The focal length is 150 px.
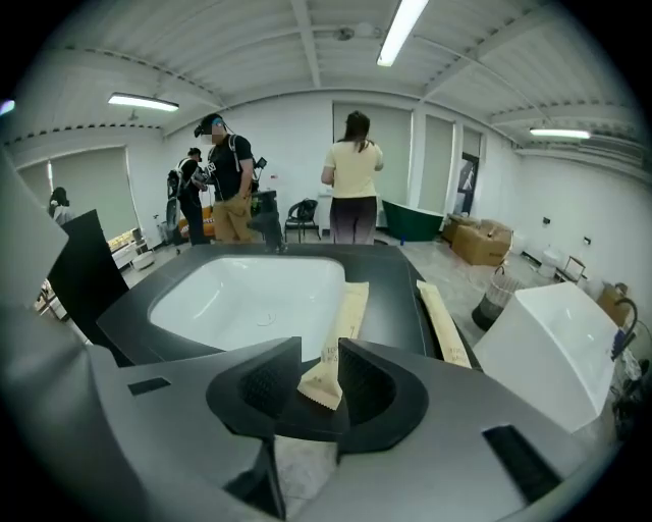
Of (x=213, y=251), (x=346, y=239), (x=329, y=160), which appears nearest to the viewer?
(x=213, y=251)

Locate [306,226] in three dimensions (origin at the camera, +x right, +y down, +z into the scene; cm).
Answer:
(-37.7, -72.1, 317.2)

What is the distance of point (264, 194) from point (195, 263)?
0.33 m

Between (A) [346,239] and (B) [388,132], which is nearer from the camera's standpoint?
(A) [346,239]

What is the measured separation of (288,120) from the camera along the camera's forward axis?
2201mm

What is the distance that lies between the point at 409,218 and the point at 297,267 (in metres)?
2.46

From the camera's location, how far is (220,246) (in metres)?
0.54

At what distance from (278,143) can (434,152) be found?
306.8cm

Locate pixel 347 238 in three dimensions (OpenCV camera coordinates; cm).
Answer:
(21.1, -20.6, 135.0)

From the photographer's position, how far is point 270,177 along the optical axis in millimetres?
2592

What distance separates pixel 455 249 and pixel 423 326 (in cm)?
287.3

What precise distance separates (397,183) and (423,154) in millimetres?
765

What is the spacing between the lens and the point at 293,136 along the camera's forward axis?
234.3cm

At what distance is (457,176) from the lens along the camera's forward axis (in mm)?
2423

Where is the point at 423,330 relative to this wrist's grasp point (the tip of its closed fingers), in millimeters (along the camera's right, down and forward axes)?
(160, 55, 96)

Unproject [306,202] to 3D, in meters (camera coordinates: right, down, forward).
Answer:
(-0.290, -0.951, 2.390)

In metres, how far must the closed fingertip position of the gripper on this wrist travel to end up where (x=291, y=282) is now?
0.31

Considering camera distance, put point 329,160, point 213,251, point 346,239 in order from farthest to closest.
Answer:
point 346,239
point 329,160
point 213,251

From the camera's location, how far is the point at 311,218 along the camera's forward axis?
2.34m

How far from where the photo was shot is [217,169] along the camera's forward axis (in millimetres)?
1067

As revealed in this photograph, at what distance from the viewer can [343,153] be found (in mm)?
982

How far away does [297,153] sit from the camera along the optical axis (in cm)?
249.4

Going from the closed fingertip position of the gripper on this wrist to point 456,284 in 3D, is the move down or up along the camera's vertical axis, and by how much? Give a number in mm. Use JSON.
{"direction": "down", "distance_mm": 222}

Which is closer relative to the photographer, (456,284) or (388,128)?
(456,284)

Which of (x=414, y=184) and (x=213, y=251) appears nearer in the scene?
(x=213, y=251)

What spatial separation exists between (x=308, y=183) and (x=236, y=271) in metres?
2.76

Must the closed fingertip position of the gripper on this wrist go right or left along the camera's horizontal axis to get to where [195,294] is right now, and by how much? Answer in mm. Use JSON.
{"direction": "left", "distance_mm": 335}
